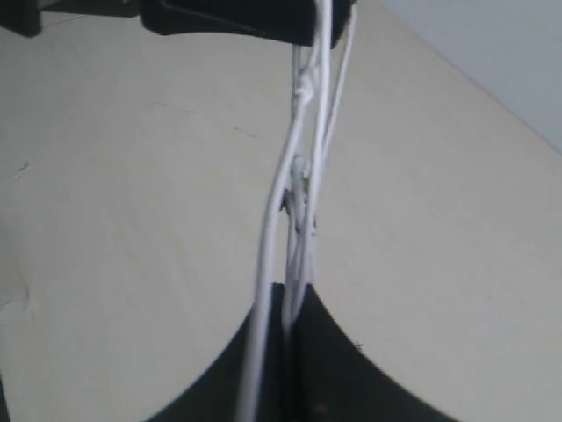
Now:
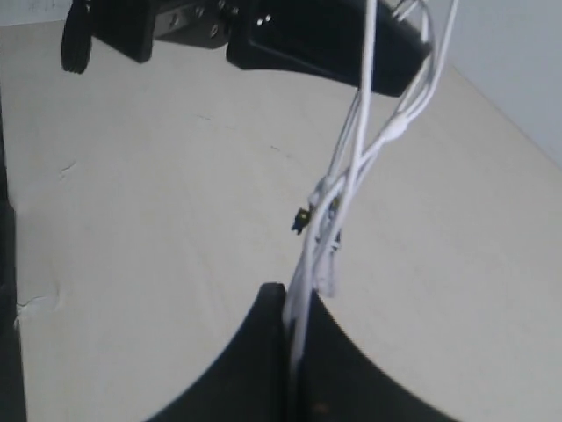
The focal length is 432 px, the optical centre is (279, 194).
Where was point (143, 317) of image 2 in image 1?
[118, 312]
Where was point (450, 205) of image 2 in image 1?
[418, 167]
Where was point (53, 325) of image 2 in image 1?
[25, 331]
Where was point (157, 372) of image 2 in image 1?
[137, 365]
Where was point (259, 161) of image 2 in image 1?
[223, 142]
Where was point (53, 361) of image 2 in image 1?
[29, 367]
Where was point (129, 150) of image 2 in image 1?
[87, 144]
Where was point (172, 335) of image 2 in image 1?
[149, 327]
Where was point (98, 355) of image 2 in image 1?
[75, 355]
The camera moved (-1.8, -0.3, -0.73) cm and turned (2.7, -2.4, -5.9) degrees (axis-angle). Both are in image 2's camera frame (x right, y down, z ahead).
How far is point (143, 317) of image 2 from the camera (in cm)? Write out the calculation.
Match in image 1: (118, 312)
Lens distortion: small
With the camera's turn undone = (118, 312) rotated by (-2.7, 2.4, 5.9) degrees = (124, 316)
Disparity in x = 124 − 143 = -19 px
Pixels from centre = 124 − 279 = -155 px
Depth = (focal length × move right − pixels from centre × move ahead) / disparity = (432 × (-1.8) − (-155) × (-0.73)) / (-19) = (-777.6 − 113.15) / (-19) = -890.75 / (-19) = 46.9 cm
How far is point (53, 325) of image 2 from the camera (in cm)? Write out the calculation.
Match in image 1: (25, 331)
Lens distortion: small
With the camera's turn undone = (25, 331) rotated by (-2.7, 2.4, 5.9) degrees = (32, 324)
Disparity in x = 32 − 53 = -21 px
Pixels from centre = 32 − 279 = -247 px
Depth = (focal length × move right − pixels from centre × move ahead) / disparity = (432 × (-1.8) − (-247) × (-0.73)) / (-21) = (-777.6 − 180.31) / (-21) = -957.91 / (-21) = 45.6 cm
